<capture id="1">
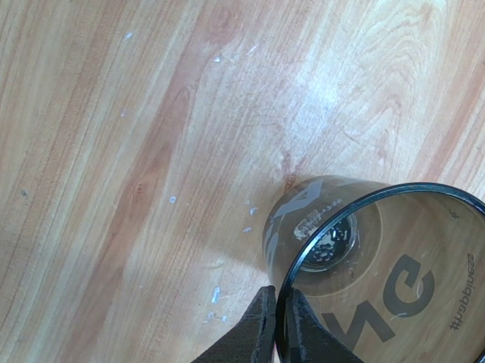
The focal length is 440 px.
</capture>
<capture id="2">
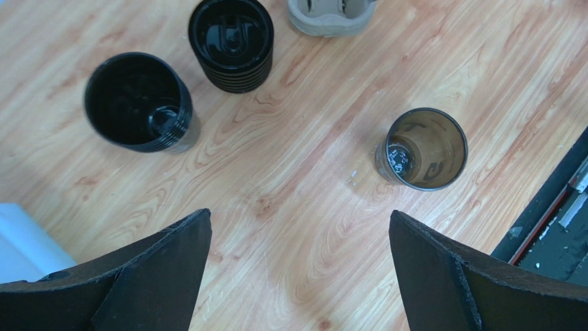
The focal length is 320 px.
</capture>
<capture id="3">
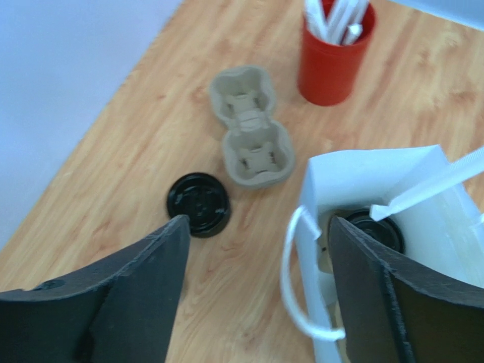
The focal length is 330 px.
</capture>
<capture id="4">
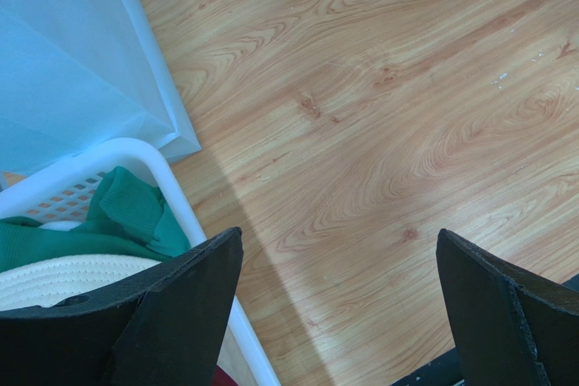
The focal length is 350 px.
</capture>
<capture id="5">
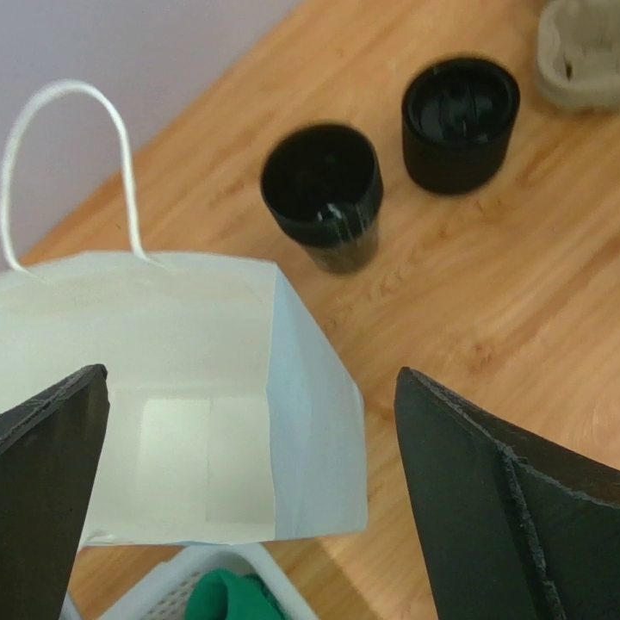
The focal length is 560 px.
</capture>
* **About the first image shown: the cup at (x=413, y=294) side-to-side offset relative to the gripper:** 55 mm right
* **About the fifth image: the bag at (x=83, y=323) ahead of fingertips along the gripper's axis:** 137 mm
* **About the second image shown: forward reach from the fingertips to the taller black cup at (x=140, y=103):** 199 mm
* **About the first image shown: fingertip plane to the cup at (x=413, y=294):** 21 mm
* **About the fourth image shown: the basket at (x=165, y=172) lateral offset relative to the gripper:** 130 mm left
